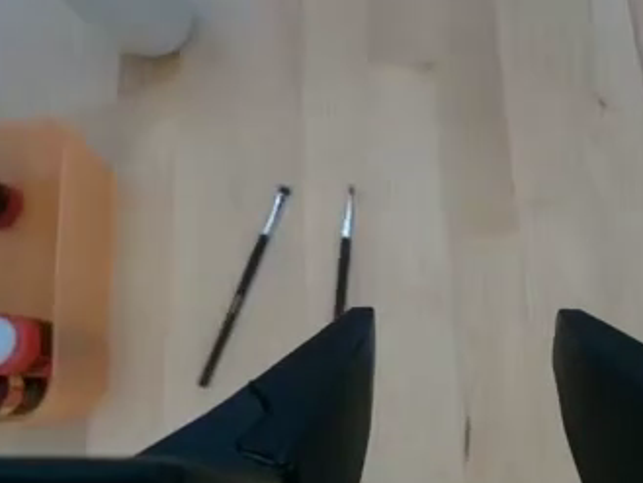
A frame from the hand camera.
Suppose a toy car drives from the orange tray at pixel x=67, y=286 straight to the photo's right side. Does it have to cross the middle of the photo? Yes
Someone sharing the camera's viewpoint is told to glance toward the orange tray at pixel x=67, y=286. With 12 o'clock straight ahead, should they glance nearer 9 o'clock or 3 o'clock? 9 o'clock
